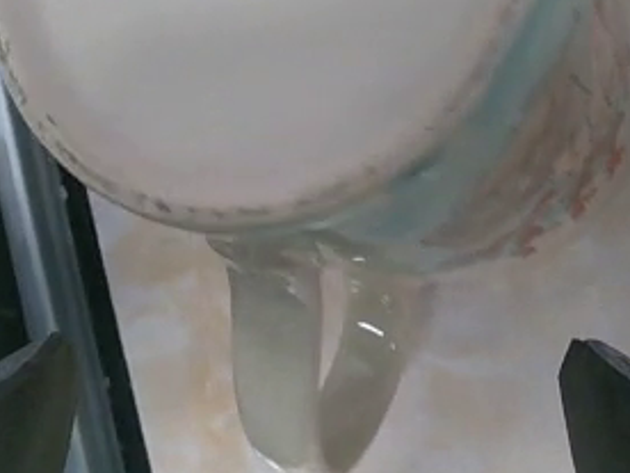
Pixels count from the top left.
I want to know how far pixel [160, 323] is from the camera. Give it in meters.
~0.262 m.

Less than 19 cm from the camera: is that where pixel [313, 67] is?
Yep.

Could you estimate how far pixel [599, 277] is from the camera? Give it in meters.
~0.221 m.

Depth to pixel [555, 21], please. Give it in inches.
~4.2 in.

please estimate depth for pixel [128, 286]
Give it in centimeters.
~26.6 cm.

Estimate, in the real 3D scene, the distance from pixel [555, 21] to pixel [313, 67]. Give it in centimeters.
~3.0 cm.

